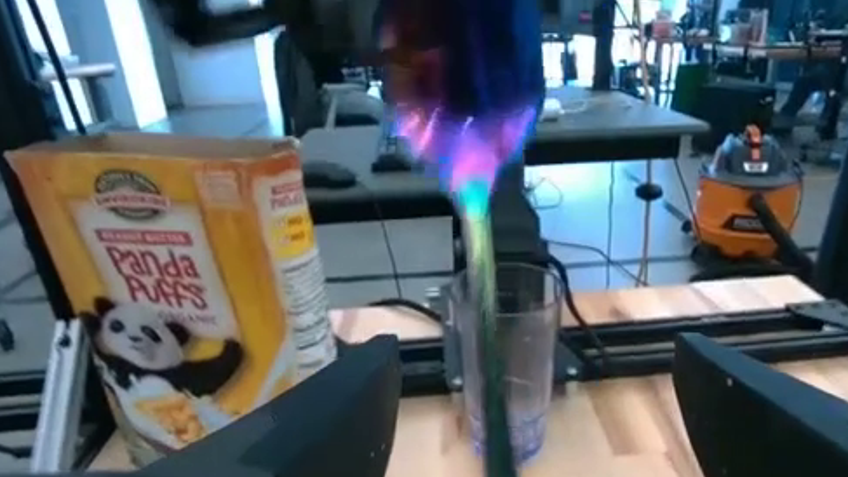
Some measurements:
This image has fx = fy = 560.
- gripper advance to level with the iridescent blue-green spoon located at (469, 133): 18 mm
- finger alignment to the iridescent blue-green spoon located at (469, 133): 15 mm left, then 40 mm up
